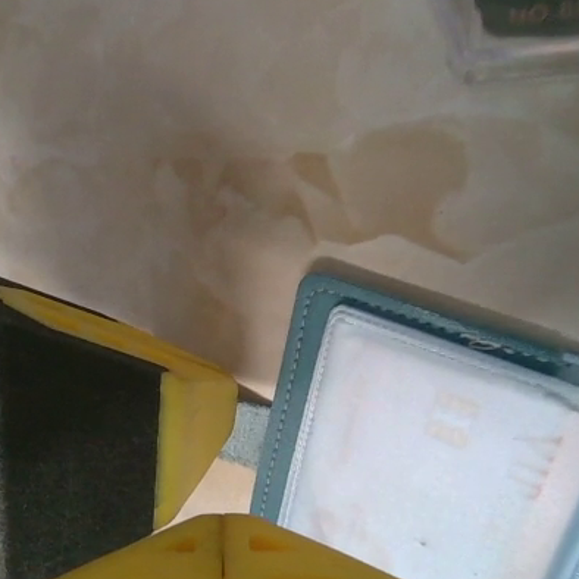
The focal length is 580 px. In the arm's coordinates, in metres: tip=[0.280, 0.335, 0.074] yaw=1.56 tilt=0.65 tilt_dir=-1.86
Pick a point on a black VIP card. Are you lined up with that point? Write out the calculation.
Black VIP card: at (542, 2)
Where the gripper would land if lowered vertically: (362, 421)
Error right in the picture ≈ 0.026 m
Error up in the picture ≈ 0.086 m
Picture right, in the arm's axes = (cos(yaw), sin(yaw)) = (cos(1.56), sin(1.56)) = (0.011, 1.000)
Picture up, in the arm's axes = (-sin(yaw), cos(yaw)) = (-1.000, 0.011)
Move = error right × picture right + error up × picture up = 0.026 × (0.011, 1.000) + 0.086 × (-1.000, 0.011) = (-0.086, 0.027) m
Goal = tip + move = (0.280, 0.335) + (-0.086, 0.027) = (0.194, 0.362) m
Distance to move = √((-0.086)² + 0.027²) = 0.090 m
Lined up (within 0.02 m)? 0.090 ≥ 0.02, so no
